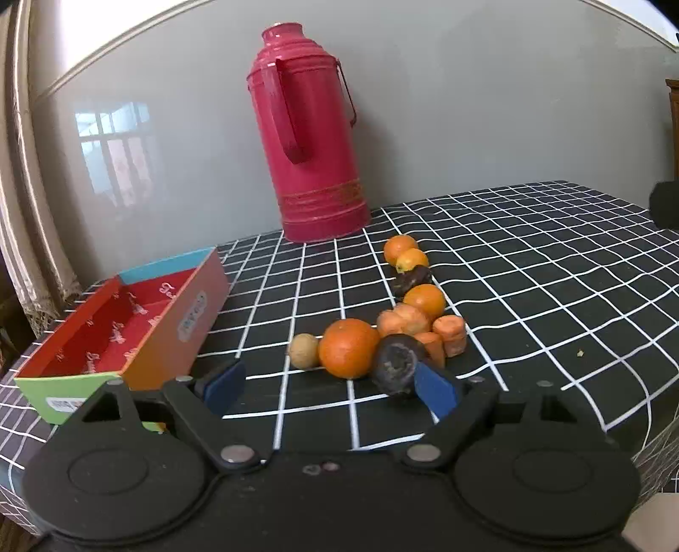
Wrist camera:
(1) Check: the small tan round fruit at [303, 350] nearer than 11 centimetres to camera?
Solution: No.
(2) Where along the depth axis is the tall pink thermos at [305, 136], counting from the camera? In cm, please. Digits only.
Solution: 40.5
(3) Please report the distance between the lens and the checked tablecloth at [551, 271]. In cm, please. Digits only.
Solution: 26.0
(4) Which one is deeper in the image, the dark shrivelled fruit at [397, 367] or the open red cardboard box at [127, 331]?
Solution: open red cardboard box
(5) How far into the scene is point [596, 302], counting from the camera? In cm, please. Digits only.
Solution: 20.1
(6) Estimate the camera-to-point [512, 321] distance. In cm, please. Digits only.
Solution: 21.7
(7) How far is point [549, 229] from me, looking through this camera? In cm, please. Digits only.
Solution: 35.0
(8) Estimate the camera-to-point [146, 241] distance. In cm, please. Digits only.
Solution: 61.2
